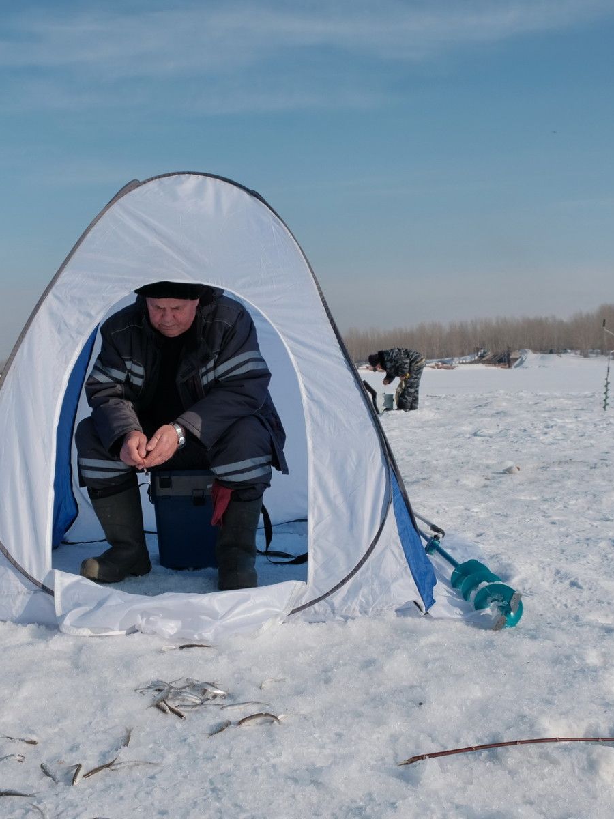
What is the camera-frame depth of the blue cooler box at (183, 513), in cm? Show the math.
Edges: (180, 470), (187, 569)
True span parallel to the image plane: about 39.0 cm
Span in the image = sqrt((187 - 180)^2 + (569 - 470)^2) = 99 px
Focal length: about 880 px
Distance from the camera = focal length * true span / span in the image = 880 * 39.0 / 99 = 346.7 cm
